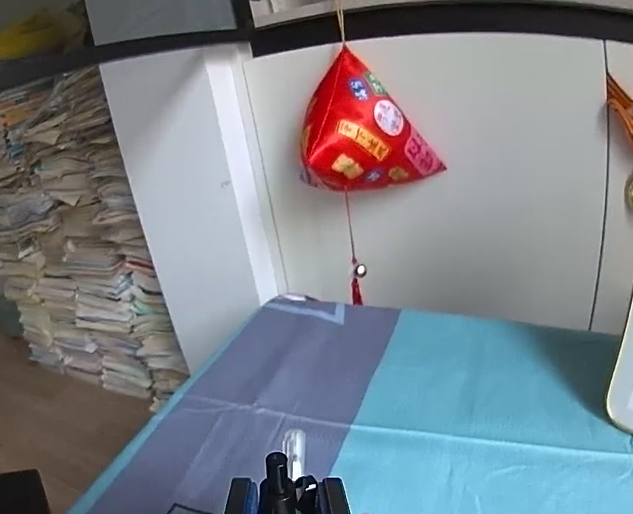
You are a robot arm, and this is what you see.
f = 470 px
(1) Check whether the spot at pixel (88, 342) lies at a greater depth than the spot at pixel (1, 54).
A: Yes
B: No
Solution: A
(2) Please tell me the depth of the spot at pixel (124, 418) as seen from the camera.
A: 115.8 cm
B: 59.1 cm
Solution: A
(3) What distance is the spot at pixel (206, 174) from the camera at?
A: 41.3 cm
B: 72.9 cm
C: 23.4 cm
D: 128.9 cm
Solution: B
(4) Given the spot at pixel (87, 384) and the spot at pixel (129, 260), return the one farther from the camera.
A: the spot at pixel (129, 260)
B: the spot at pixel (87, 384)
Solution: B
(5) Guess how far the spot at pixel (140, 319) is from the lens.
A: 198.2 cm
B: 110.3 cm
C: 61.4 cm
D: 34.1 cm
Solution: B
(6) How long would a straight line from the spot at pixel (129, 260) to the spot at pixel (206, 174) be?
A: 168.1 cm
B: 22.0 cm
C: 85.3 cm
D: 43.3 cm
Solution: D
